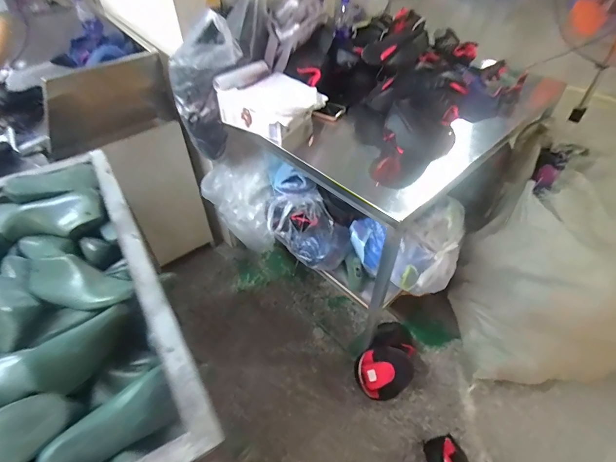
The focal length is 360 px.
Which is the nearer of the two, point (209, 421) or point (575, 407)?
point (209, 421)

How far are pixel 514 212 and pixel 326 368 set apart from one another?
33.93 inches

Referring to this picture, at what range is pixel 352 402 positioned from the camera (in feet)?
4.13

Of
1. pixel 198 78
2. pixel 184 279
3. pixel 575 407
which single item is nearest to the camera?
pixel 198 78

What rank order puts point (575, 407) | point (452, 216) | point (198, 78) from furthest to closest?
point (575, 407) → point (452, 216) → point (198, 78)

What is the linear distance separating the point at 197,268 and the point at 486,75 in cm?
138.1

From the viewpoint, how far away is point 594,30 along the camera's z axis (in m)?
1.39

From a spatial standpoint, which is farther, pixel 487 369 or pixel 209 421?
pixel 487 369

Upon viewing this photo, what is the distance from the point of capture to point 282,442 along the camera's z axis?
3.885 ft

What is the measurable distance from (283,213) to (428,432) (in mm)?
878

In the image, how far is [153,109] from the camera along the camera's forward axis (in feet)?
4.29

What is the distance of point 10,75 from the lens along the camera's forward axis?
1.33 metres

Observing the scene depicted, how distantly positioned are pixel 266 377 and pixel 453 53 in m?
1.37

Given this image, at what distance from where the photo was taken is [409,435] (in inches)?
47.26

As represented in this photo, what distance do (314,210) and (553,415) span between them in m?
1.12

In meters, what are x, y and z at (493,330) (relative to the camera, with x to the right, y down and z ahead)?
(0.642, 0.344, 1.245)

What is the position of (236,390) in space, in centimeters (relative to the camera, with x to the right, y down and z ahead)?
(-25.3, 56.7, 128.0)

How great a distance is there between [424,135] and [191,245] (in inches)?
44.11

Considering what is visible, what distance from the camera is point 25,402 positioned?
0.49 metres

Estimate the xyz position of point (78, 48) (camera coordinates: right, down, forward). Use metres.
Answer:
(-0.796, -0.634, 1.252)

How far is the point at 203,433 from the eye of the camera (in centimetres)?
47.8

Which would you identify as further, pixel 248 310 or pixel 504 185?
pixel 248 310

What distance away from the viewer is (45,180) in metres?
0.88
